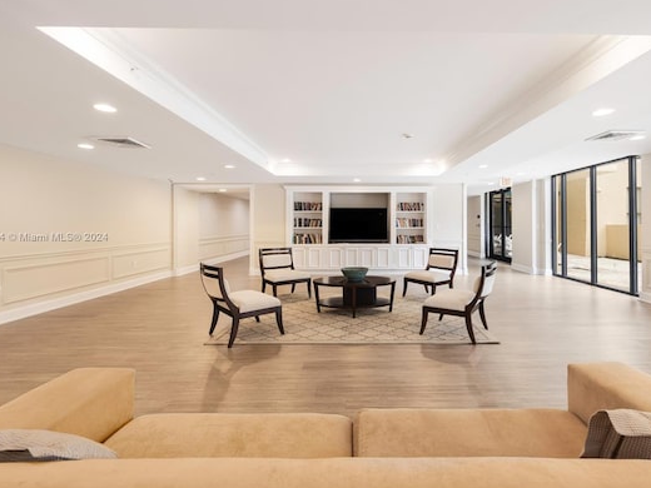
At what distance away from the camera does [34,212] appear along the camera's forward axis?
5.38m

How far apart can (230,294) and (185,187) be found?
6118 millimetres

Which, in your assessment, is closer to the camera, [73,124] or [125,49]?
[125,49]

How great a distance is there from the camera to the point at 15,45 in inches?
88.9

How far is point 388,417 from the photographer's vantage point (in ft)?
4.88

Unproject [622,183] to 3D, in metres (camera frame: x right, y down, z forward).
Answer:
(8.51, -1.73, 8.97)

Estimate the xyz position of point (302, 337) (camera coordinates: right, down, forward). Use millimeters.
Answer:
(-249, 1080, 3948)

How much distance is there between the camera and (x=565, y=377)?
108 inches

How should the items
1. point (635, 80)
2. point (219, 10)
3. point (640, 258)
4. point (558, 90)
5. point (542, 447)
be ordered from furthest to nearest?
point (640, 258)
point (558, 90)
point (635, 80)
point (219, 10)
point (542, 447)

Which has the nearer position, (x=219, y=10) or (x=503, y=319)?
(x=219, y=10)

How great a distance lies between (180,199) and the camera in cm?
917

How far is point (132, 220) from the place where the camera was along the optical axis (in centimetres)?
755

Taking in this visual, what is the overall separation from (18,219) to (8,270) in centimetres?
74

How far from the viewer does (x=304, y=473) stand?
2.31 feet

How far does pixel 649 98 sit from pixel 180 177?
8.11m

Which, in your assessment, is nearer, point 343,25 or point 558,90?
point 343,25

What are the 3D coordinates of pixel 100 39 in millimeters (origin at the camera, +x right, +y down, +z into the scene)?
(-1622, -1494, 2540)

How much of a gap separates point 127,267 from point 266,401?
6.11 meters

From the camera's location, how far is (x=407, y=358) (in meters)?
3.27

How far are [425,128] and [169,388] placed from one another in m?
4.49

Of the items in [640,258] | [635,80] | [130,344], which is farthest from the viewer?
[640,258]

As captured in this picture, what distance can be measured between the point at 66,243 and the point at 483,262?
10.9 meters

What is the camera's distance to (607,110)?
10.4 ft
